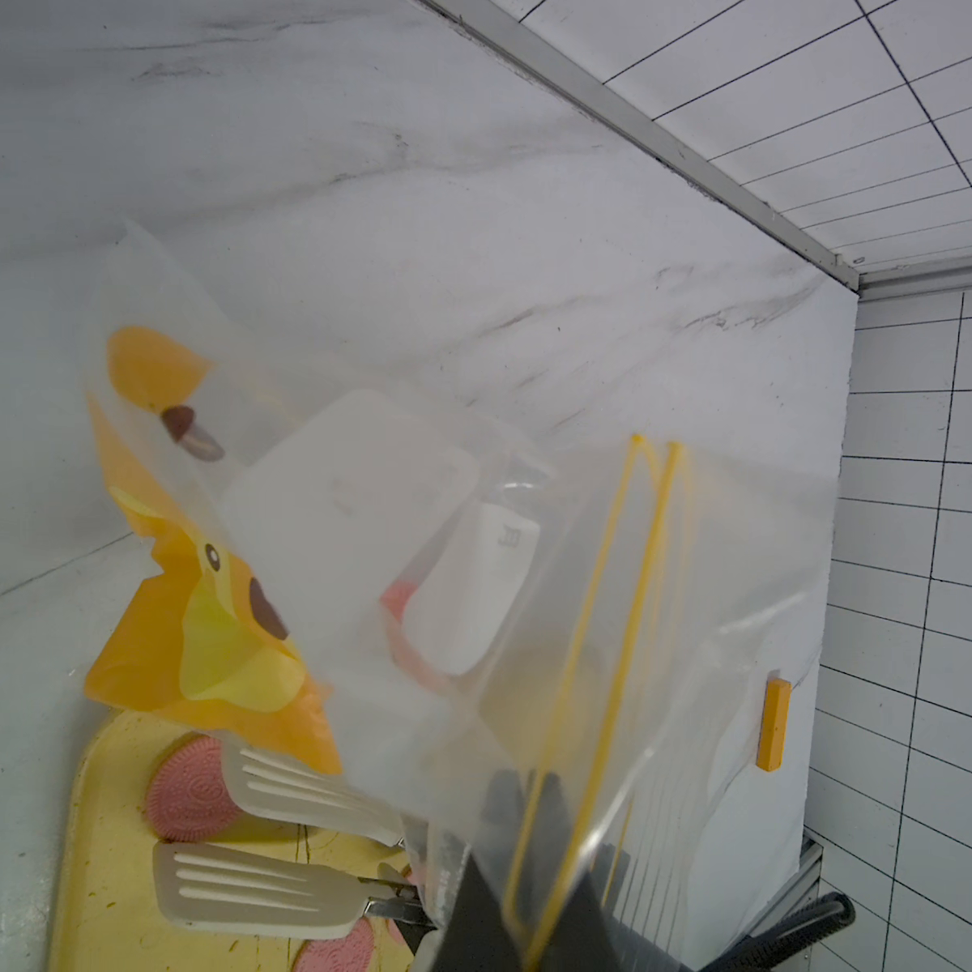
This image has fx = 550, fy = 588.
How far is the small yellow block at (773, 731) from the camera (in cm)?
56.8
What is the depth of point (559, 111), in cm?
34.4
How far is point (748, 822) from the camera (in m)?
0.620
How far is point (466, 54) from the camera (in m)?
0.297
